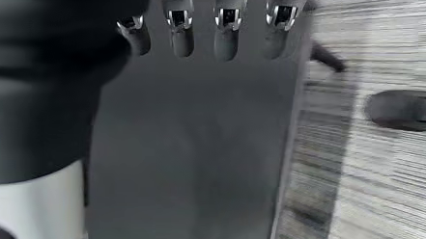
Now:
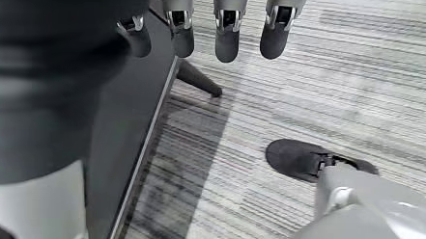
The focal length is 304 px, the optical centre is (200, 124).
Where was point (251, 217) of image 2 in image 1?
[407, 188]
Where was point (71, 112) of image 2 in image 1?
on the gripper
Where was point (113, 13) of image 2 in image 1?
on the gripper
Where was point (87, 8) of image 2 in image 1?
on the gripper
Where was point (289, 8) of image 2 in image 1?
on the gripper
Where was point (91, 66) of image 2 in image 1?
on the gripper
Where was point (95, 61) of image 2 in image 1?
on the gripper
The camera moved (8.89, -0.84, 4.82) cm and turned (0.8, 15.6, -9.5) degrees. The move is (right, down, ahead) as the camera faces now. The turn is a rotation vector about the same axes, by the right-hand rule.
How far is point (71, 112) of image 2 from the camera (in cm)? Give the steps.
Match in image 1: it moves with the camera, so can't triangulate
Estimated depth ~ 6.7 cm
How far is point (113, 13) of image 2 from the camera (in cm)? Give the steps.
Match in image 1: it moves with the camera, so can't triangulate
Estimated depth ~ 6.5 cm
